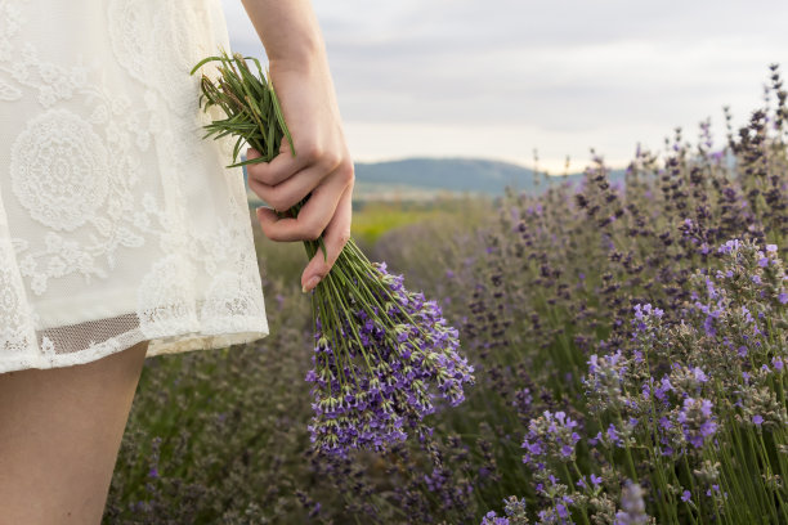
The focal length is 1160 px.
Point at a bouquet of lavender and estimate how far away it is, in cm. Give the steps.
Position in the image: (347, 303)
Edge pixels: (223, 52), (420, 434)
Span in the image = √((420 - 223)² + (434 - 52)²) = 430 px
Physical span ≈ 28.0 cm
Depth = focal length · physical span / span in the image = 1160 · 28.0 / 430 = 75.5 cm
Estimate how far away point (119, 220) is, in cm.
64.7
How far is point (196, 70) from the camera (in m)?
0.707
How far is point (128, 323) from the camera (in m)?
0.642
